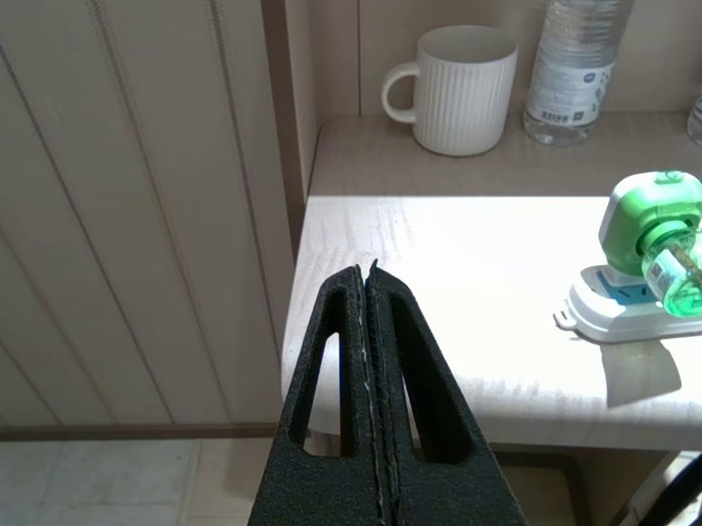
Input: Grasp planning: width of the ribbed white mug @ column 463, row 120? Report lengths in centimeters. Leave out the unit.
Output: 11.5
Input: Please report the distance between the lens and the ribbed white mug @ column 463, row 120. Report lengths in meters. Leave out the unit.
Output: 0.512
